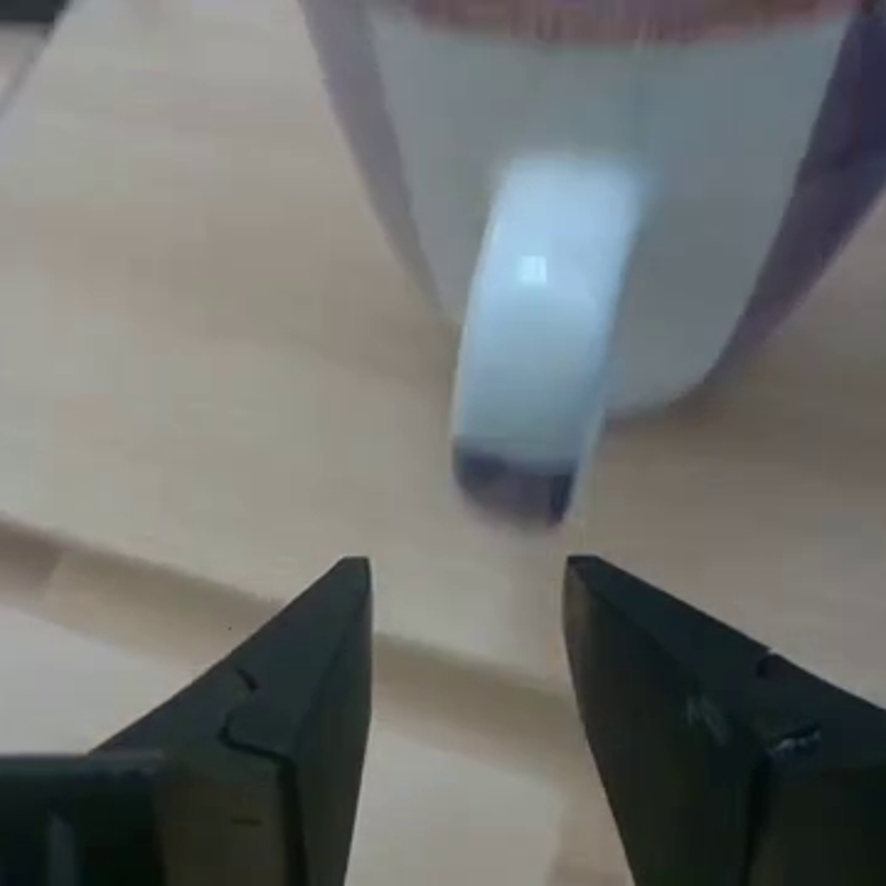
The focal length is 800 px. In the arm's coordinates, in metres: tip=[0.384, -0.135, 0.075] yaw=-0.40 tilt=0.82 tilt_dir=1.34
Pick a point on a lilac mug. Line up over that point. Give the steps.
Lilac mug: at (631, 151)
Spot straight below the gripper: (494, 649)
Gap right in the picture ~ 0.022 m
Gap up in the picture ~ 0.033 m
Picture right, in the arm's axes = (cos(yaw), sin(yaw)) = (cos(-0.40), sin(-0.40)) = (0.921, -0.389)
Picture up, in the arm's axes = (-sin(yaw), cos(yaw)) = (0.389, 0.921)
Move = gap right * picture right + gap up * picture up = 0.022 * (0.921, -0.389) + 0.033 * (0.389, 0.921) = (0.033, 0.022) m
Target = tip + move = (0.384, -0.135) + (0.033, 0.022) = (0.417, -0.113) m
Distance to move = sqrt(0.033**2 + 0.022**2) = 0.040 m
Lined up already (within 0.02 m)? 0.040 >= 0.02, so no
